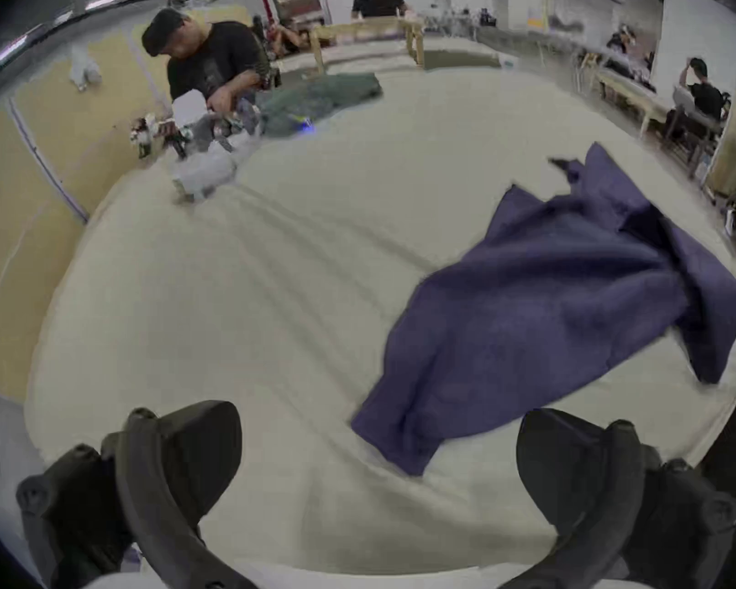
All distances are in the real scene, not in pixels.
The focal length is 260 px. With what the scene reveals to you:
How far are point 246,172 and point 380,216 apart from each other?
329 mm

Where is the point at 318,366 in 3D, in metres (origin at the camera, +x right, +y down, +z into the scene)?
(-0.047, 0.068, 0.236)

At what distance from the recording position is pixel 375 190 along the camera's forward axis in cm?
35.2

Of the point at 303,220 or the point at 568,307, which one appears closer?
the point at 568,307

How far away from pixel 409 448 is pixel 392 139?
0.480 meters

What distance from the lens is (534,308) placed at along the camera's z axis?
0.675ft

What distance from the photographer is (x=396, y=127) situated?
1.498ft

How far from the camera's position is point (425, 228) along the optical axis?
0.301 m

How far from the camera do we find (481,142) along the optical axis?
39.5 centimetres

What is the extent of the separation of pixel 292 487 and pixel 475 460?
0.516ft

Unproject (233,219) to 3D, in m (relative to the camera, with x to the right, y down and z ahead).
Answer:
(-0.221, -0.121, 0.377)

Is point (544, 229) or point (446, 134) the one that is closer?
point (544, 229)

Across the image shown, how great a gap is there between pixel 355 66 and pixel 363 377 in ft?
5.194

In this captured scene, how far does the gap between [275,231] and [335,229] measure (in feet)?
0.294

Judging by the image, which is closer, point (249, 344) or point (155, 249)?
point (249, 344)

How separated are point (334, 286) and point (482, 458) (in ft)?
0.722

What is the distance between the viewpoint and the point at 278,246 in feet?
1.066

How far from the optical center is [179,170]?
409 millimetres

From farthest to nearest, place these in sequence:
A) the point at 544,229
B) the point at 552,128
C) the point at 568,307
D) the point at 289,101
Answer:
the point at 289,101
the point at 552,128
the point at 544,229
the point at 568,307

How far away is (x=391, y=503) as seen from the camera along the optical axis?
0.542 feet

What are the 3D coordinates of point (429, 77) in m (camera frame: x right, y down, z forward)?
(0.199, -0.725, 0.652)

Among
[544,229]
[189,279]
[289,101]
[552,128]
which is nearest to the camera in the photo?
[544,229]

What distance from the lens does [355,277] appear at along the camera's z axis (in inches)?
11.00
